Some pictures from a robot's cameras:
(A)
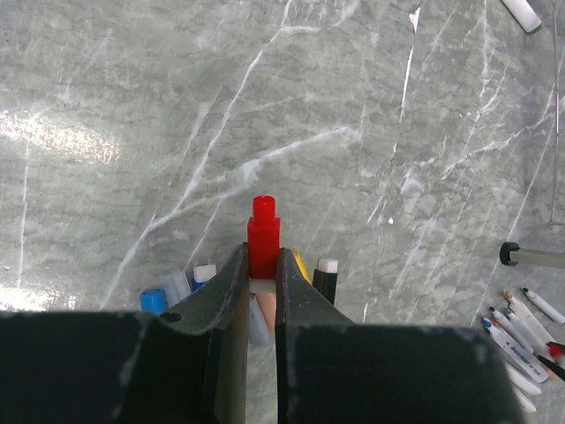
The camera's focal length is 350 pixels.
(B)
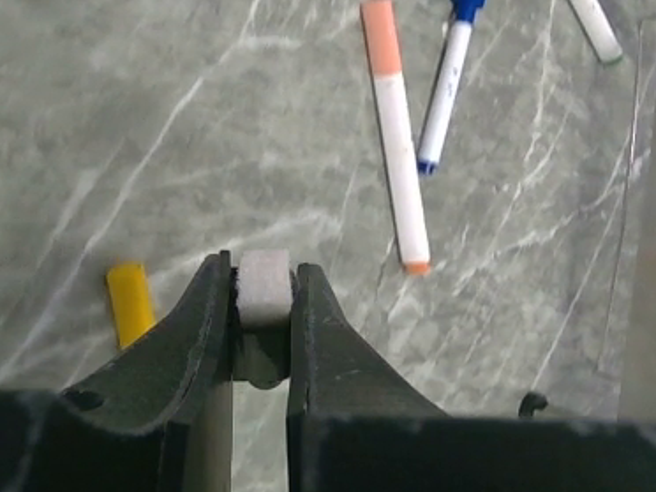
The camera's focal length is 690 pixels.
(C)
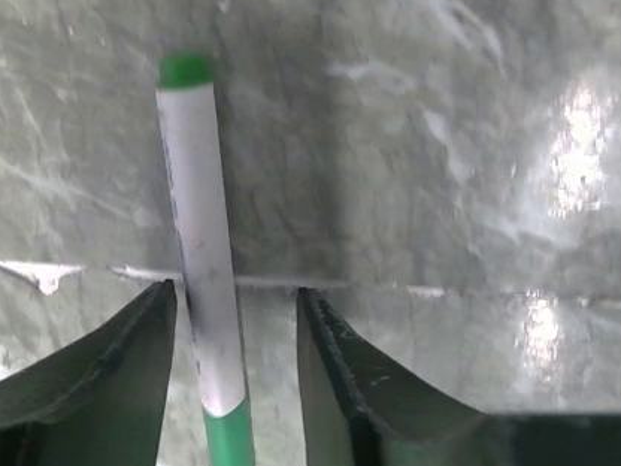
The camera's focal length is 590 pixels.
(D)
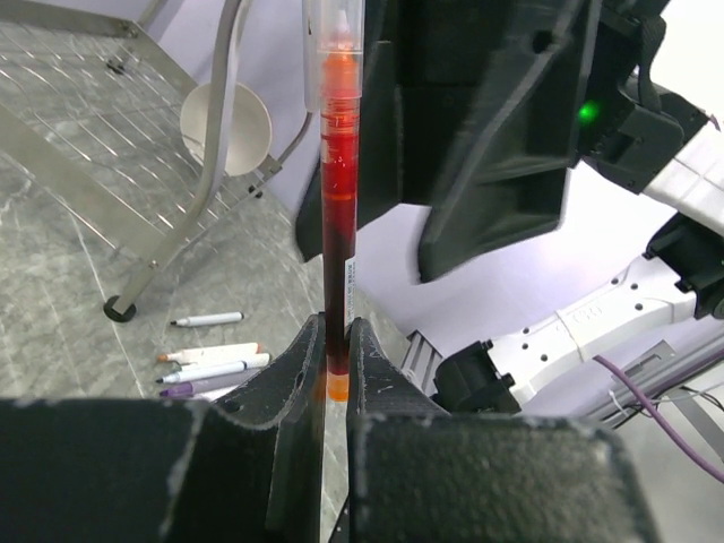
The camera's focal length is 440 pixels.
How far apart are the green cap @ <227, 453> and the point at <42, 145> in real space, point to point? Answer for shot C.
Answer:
Roughly 9.4 cm.
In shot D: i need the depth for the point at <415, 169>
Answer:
It's 19.2 cm away.
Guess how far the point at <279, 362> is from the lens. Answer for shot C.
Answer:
About 16.1 cm from the camera.
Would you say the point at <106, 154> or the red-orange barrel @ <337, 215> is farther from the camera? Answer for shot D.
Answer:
The point at <106, 154> sits farther back.
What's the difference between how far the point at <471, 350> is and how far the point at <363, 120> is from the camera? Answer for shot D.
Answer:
The point at <471, 350> is 32.5 cm farther back.
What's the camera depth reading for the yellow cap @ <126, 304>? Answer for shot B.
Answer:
Close to 21.9 cm.
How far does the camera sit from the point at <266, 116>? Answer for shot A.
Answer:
It's roughly 21.6 cm from the lens.
